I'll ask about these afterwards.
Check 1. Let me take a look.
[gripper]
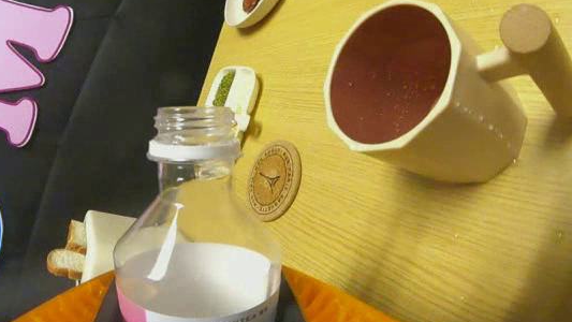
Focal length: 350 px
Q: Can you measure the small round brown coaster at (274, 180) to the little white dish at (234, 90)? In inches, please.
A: 6.4 inches
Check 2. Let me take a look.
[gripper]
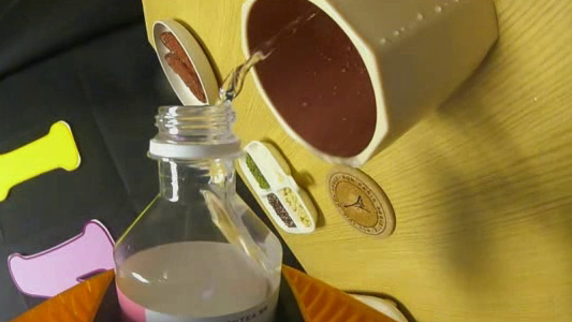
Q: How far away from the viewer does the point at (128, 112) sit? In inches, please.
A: It's 32.6 inches away.
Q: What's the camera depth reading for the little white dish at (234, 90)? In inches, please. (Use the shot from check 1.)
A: Roughly 18.0 inches from the viewpoint.
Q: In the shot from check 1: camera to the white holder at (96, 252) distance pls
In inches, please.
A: Approximately 13.4 inches.
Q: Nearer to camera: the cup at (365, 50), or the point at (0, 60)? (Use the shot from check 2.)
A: Pretty sure it's the cup at (365, 50).
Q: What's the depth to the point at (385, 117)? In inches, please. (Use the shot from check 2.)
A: It's about 4.3 inches away.
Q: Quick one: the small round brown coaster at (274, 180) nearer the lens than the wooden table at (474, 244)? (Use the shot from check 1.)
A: No
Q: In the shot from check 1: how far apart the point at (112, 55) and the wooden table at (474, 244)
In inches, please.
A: The distance is about 29.4 inches.
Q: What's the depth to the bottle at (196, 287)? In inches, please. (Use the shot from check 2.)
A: Looks like 3.8 inches.
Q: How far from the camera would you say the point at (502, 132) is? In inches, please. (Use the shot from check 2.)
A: Approximately 7.3 inches.
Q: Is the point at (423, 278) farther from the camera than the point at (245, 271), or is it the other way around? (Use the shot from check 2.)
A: Probably the point at (423, 278).
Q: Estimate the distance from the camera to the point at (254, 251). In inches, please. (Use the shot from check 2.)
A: 4.3 inches, roughly.
